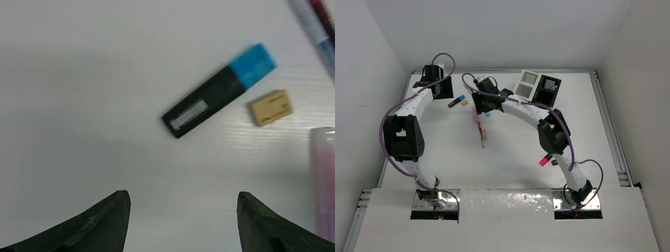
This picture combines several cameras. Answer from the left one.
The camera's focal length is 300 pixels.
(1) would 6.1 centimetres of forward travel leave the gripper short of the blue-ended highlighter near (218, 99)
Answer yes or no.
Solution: yes
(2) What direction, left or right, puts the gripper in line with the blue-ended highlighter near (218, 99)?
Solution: Easy: right.
